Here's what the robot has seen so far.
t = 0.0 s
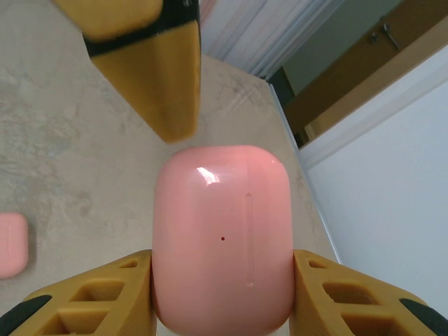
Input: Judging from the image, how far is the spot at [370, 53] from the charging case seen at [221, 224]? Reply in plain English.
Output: The Euclidean distance from the spot at [370, 53] to the charging case seen at [221, 224] measures 175 centimetres.
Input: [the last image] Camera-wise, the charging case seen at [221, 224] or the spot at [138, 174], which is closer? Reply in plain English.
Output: Looking at the charging case seen at [221, 224] and the spot at [138, 174], what sits nearer the lens is the charging case seen at [221, 224].
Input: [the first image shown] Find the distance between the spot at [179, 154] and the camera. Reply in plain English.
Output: Along the camera's viewing axis, the spot at [179, 154] is 9 centimetres out.
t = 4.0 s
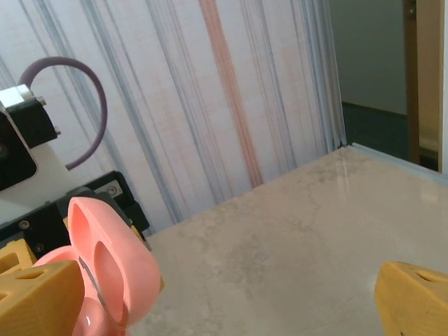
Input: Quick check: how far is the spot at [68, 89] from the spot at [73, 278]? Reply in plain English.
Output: distance from the spot at [68, 89] to the spot at [73, 278] is roughly 62 centimetres
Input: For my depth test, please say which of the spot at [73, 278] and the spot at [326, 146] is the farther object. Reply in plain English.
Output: Between the spot at [73, 278] and the spot at [326, 146], the object deeper in the scene is the spot at [326, 146].
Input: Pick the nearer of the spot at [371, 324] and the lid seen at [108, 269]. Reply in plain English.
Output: The spot at [371, 324] and the lid seen at [108, 269] differ in depth, and the closer of them is the lid seen at [108, 269].
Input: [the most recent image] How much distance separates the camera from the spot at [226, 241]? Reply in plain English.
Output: Judging by eye, the spot at [226, 241] is 61 centimetres from the camera.
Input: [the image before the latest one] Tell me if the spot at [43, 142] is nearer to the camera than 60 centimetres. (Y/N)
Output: Y
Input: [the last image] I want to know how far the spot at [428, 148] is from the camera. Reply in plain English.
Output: The estimated depth of the spot at [428, 148] from the camera is 70 centimetres.
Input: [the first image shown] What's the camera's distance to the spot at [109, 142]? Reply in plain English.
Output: Relative to the camera, the spot at [109, 142] sits at a depth of 38 centimetres.
